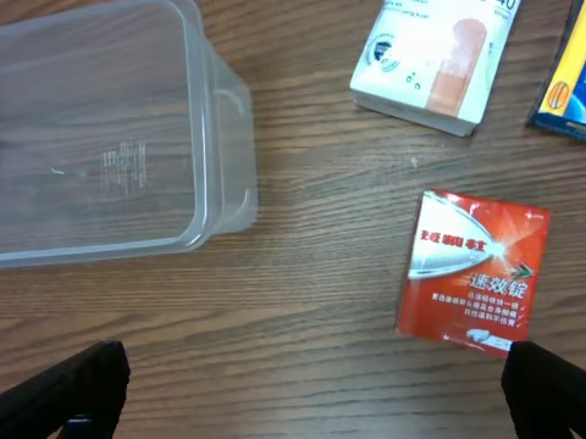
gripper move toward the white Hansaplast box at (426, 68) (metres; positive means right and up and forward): 0.066, 0.055, 0.171
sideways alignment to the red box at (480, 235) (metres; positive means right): 0.096
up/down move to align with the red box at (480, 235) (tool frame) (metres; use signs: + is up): -0.032
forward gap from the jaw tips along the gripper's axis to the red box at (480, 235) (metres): 0.129
